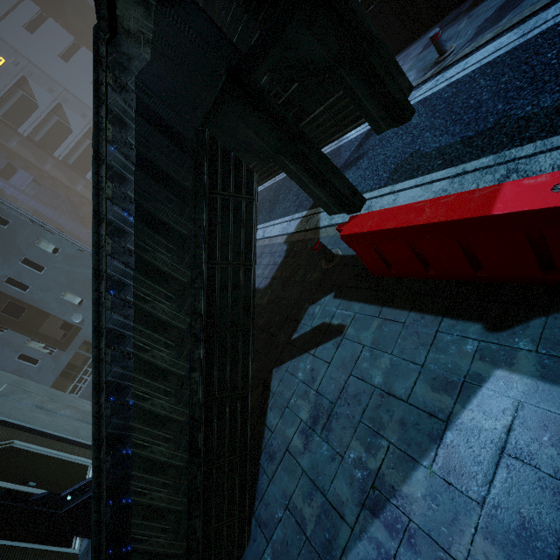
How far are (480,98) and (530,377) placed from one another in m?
4.89

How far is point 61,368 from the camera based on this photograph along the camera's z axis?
19406 millimetres

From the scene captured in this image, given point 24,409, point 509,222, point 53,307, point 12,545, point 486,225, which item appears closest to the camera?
point 509,222

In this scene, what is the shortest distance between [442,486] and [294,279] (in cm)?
436

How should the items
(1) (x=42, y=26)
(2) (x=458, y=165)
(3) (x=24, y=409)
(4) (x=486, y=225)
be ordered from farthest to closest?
(1) (x=42, y=26) → (3) (x=24, y=409) → (2) (x=458, y=165) → (4) (x=486, y=225)

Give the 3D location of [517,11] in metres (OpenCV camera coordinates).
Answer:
(4.62, -5.22, 5.45)

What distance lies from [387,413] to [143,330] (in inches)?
104

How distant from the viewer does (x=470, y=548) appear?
1.97m

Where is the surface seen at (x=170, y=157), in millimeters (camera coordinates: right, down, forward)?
(-1099, -1222, 2803)

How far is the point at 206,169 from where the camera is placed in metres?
2.88

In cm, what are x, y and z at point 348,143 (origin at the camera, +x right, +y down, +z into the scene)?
(208, -411, 846)

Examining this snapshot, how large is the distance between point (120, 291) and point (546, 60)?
21.4 feet

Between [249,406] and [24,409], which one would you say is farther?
[24,409]

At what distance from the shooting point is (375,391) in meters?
3.19

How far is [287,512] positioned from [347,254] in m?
3.86

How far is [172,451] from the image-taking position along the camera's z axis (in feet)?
9.73

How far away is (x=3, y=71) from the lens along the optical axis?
49.3 m

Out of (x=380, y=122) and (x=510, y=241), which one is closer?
(x=510, y=241)

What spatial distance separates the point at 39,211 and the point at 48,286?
3883 centimetres

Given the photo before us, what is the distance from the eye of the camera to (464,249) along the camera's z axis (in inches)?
110

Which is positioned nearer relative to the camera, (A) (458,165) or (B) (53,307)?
(A) (458,165)

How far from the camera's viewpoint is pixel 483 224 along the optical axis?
2389 mm

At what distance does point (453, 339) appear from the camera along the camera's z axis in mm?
2854
